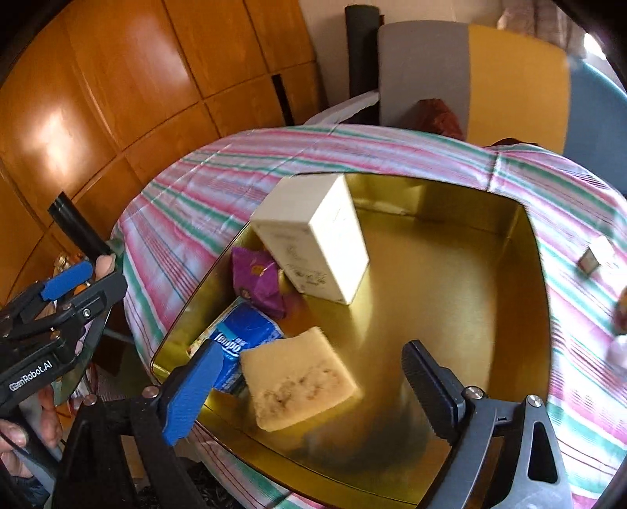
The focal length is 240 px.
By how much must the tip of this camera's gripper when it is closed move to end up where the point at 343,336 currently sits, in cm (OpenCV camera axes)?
(2.5, 1.6, 6.6)

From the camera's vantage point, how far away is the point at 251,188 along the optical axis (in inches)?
15.61

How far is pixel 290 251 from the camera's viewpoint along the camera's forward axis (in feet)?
0.551

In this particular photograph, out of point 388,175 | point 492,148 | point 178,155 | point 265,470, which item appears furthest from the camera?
point 178,155

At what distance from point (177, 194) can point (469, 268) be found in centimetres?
59.0

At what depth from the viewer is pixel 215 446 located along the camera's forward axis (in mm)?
154

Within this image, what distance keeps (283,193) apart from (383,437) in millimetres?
188

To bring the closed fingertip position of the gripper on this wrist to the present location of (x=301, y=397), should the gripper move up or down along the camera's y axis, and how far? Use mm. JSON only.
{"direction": "down", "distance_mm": 42}

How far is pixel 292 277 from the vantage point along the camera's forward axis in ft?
0.674

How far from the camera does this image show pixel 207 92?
70.2 cm

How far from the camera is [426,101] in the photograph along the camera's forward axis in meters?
0.640

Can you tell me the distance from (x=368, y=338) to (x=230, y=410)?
0.133 m

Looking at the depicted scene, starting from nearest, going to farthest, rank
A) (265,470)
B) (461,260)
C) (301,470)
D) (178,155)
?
(265,470) < (301,470) < (461,260) < (178,155)

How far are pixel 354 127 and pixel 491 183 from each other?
1.042 ft

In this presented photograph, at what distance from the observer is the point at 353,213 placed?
0.575 ft

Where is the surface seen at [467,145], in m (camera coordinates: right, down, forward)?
(0.287, -0.237, 0.329)

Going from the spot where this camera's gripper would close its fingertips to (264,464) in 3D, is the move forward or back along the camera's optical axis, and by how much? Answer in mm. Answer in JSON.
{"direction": "back", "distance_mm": 19}

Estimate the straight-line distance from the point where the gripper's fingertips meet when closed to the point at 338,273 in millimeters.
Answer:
59

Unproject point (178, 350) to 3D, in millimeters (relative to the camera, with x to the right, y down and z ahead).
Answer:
(-116, 67, 180)

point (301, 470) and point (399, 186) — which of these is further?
point (399, 186)

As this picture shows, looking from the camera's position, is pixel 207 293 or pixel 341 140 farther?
pixel 341 140

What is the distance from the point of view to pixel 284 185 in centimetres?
16.6

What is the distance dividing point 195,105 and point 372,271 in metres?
0.964

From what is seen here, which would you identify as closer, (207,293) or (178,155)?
(207,293)

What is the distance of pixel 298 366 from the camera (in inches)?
6.04

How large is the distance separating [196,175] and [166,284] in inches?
14.66

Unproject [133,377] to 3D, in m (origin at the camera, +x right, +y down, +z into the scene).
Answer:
(-0.626, 0.362, 0.618)
